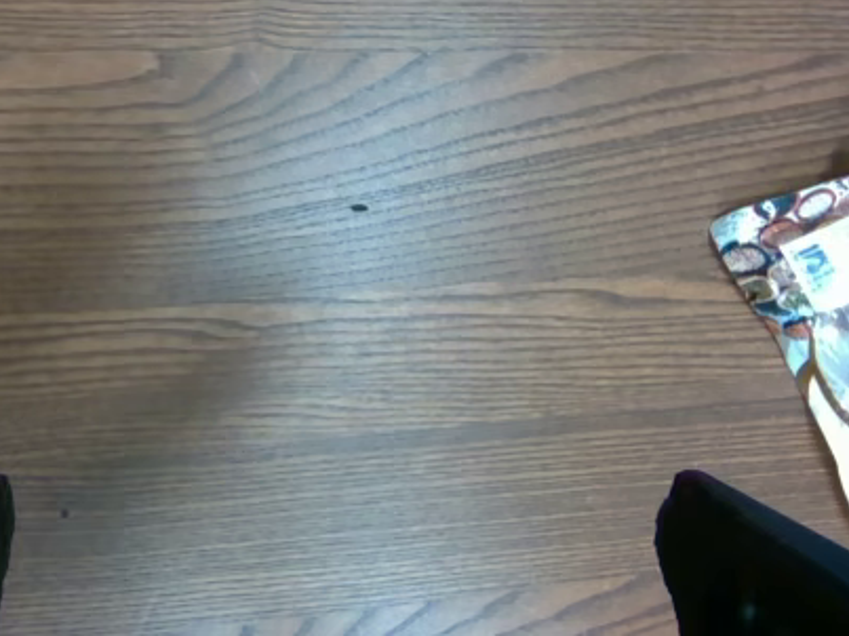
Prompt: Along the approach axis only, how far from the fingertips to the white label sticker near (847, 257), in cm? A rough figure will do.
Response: 25 cm along the approach axis.

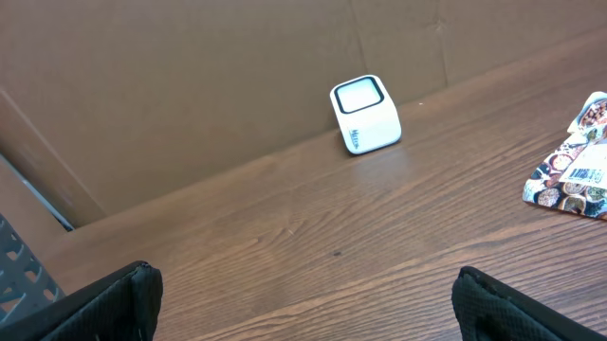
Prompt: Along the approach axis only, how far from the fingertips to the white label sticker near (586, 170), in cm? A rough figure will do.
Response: 18 cm along the approach axis.

